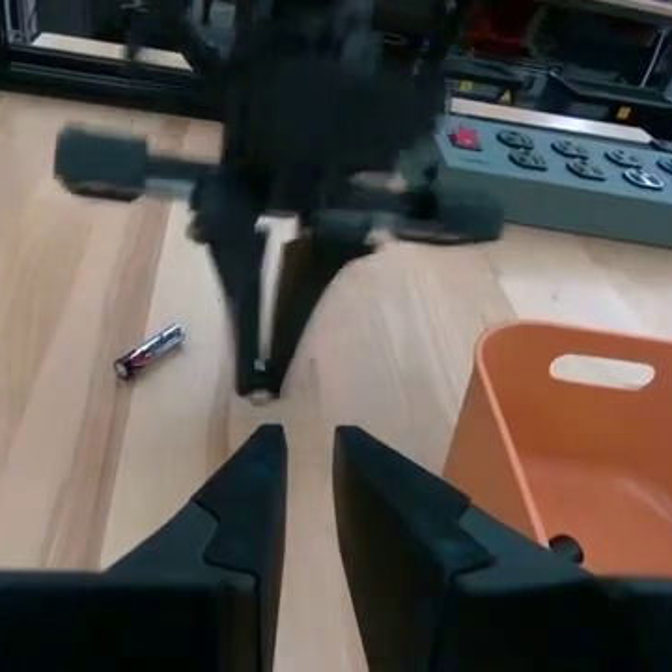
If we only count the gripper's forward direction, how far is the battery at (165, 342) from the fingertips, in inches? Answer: 7.9 inches
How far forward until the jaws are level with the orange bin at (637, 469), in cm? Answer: 14.2 centimetres
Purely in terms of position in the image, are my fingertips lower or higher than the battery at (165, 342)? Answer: lower
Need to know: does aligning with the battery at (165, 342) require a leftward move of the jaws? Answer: yes
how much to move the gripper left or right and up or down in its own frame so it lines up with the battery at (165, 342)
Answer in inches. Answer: 2.2 inches left, 2.2 inches down
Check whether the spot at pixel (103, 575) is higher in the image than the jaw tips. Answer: no
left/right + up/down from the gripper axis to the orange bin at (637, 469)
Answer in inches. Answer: 6.5 inches right, 3.8 inches down
